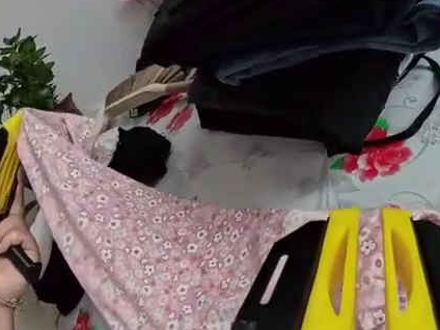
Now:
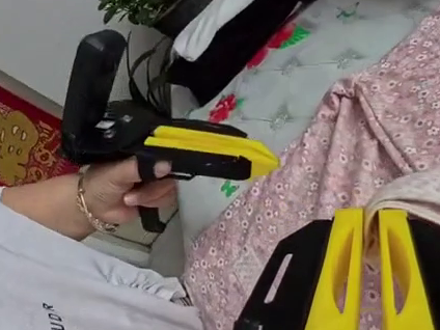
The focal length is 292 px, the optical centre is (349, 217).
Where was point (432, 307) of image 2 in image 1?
on the gripper
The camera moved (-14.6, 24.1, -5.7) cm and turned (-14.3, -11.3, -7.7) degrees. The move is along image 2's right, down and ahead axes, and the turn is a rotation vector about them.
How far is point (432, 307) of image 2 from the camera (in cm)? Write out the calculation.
In image 1: it moves with the camera, so can't triangulate
Estimated depth ≈ 7.6 cm
